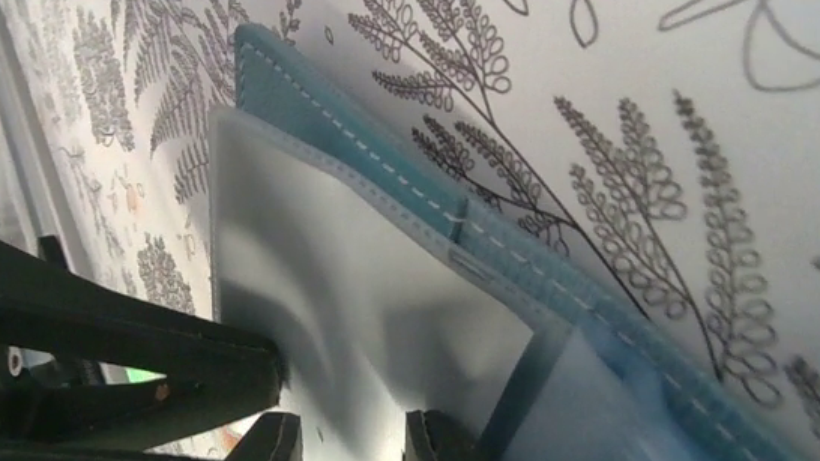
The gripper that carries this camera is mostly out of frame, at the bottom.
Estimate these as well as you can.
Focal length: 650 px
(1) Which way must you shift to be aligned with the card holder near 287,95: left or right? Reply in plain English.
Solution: For alignment with the card holder near 287,95, the direction of travel is left.
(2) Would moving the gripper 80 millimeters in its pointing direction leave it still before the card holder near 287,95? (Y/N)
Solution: N.
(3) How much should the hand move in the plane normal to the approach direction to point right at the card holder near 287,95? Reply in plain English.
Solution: To center the card holder near 287,95 on the tool axis, the gripper moves 14 millimeters to the left and 41 millimeters up.
